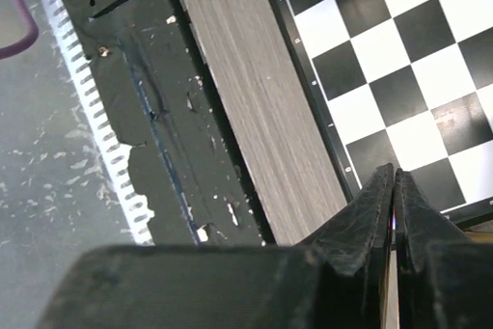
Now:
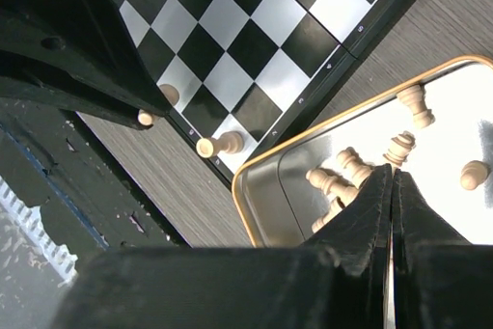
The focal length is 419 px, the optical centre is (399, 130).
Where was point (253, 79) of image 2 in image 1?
[448, 154]
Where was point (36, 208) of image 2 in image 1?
[126, 146]
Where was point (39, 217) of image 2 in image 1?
[126, 156]
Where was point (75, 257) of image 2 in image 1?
[152, 213]
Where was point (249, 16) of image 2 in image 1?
[475, 89]
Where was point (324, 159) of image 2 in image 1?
hidden
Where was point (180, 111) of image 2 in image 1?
[344, 139]
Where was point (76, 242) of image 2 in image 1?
[159, 200]
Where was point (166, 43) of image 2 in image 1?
[360, 66]
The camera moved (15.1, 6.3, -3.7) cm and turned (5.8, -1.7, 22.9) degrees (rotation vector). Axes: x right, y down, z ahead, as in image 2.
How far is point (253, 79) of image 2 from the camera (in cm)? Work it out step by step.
In image 1: (448, 154)
Lens distortion: small
Corrected for the turn = (448, 154) rotated by (-5.8, 1.7, -22.9) degrees = (475, 172)
Disparity in x = 475 - 253 = 222 px
Pixels from centre = 475 - 399 = 76 px
Depth = (focal length * move right - pixels from centre * move ahead) / disparity = (419 * 15.1 - 76 * (-3.7)) / 222 = (6326.9 - (-281.2)) / 222 = 6608.1 / 222 = 29.8 cm
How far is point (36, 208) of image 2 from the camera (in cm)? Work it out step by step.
In image 1: (126, 146)
Lens distortion: too large to triangulate
Depth by eye ~ 39.1 cm
